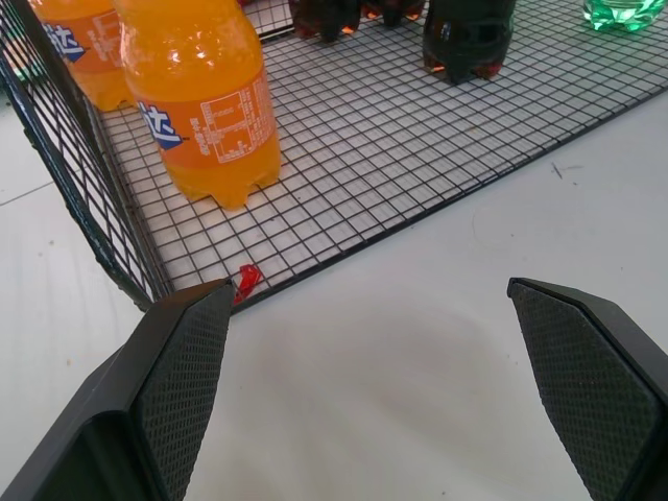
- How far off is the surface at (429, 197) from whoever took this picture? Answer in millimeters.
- About 219 millimeters.
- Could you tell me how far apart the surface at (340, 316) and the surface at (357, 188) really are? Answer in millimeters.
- About 83 millimeters.
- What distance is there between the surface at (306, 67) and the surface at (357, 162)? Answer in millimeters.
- About 135 millimeters.
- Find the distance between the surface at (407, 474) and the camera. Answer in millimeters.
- About 132 millimeters.
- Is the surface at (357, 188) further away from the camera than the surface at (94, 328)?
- Yes.
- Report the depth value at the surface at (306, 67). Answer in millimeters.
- About 330 millimeters.
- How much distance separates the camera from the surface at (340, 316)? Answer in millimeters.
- About 177 millimeters.
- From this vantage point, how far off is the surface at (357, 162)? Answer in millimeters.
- About 243 millimeters.
